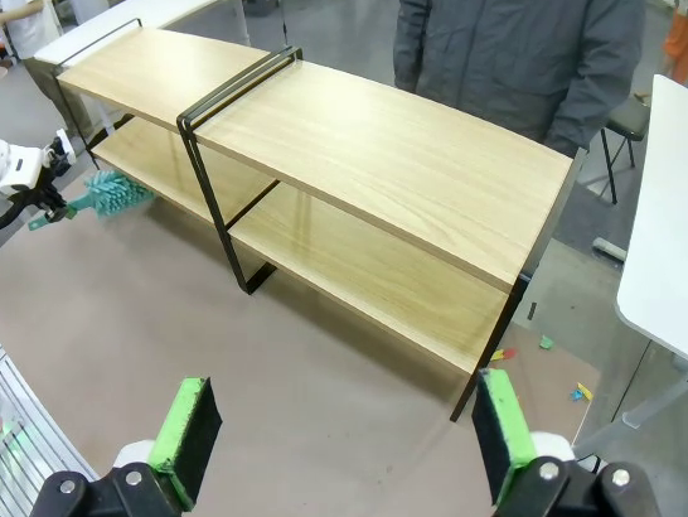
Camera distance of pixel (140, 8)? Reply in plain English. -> Pixel (140, 8) sits about 180.0 cm away.
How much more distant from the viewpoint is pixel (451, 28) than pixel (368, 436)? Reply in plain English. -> It's 14.7 cm farther away.
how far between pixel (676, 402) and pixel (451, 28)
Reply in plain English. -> approx 149.8 cm
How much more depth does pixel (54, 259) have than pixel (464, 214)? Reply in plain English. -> 43.1 cm farther.
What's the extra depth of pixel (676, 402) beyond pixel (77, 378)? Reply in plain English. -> Pixel (676, 402) is 62.2 cm farther back.
